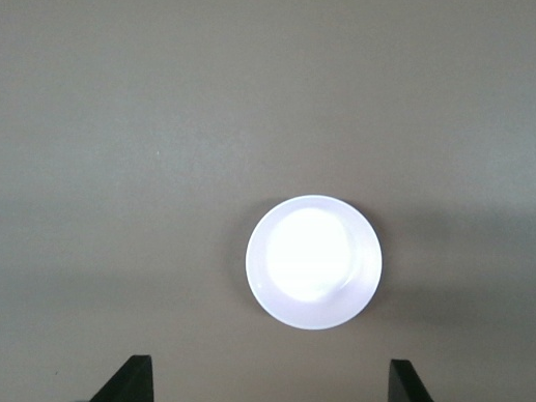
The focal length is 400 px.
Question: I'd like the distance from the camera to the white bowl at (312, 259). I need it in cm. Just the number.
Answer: 38.9

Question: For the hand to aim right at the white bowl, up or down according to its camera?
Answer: up

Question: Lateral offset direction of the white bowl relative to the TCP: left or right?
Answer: right

